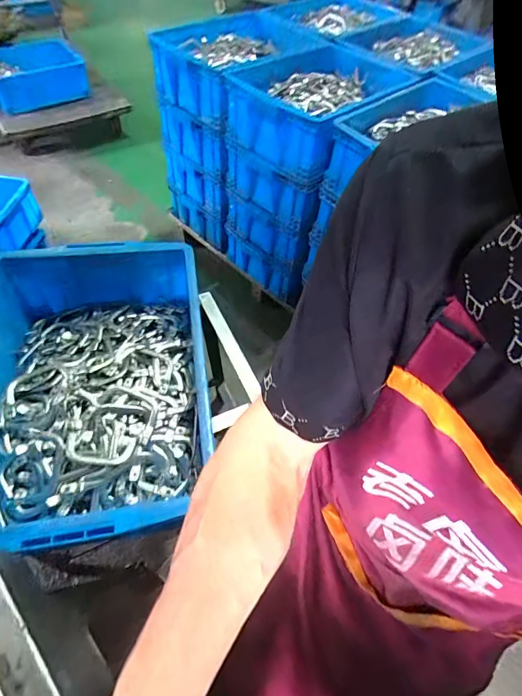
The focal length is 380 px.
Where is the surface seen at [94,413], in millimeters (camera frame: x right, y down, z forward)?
(-266, 105, 603)

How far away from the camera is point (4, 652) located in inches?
12.14

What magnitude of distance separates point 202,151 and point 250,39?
0.359 m

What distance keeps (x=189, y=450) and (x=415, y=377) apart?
47.1 centimetres

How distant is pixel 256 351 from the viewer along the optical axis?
1.438 meters

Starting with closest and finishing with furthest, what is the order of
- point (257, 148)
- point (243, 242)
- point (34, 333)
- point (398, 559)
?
point (398, 559)
point (34, 333)
point (257, 148)
point (243, 242)

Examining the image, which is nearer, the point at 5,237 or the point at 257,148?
the point at 257,148

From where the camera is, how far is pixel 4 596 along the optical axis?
0.333 meters

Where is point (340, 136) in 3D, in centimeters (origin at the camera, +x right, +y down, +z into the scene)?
(18.4, -49.2, 87.4)

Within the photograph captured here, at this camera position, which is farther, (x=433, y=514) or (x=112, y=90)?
(x=112, y=90)

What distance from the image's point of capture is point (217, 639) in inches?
9.93

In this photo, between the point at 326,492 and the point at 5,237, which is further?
the point at 5,237

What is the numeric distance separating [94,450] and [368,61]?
1.290 meters

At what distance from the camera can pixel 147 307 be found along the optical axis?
0.787 meters

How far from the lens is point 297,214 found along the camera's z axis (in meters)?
1.085

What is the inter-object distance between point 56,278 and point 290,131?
661 mm

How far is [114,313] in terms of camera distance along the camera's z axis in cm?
76.3

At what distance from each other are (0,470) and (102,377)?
0.197m

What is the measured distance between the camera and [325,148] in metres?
0.937

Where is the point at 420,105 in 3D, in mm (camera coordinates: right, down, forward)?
(411, -624, 971)

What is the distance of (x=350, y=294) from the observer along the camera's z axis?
0.226 metres

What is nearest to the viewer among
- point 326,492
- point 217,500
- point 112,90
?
point 217,500

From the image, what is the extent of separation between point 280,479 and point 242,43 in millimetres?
1340
